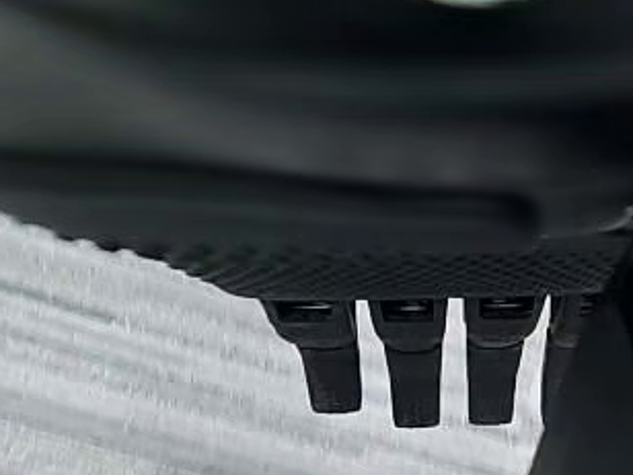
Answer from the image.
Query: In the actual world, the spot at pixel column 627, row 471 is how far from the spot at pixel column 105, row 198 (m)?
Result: 0.062 m
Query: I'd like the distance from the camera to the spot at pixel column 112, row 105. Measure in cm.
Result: 6.5 cm
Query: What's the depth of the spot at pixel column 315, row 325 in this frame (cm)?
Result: 13.6 cm
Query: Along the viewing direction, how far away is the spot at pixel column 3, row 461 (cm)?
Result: 63.4 cm
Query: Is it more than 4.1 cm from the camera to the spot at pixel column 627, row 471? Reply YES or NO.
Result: YES
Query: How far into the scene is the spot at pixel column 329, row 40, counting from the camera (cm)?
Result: 5.5 cm
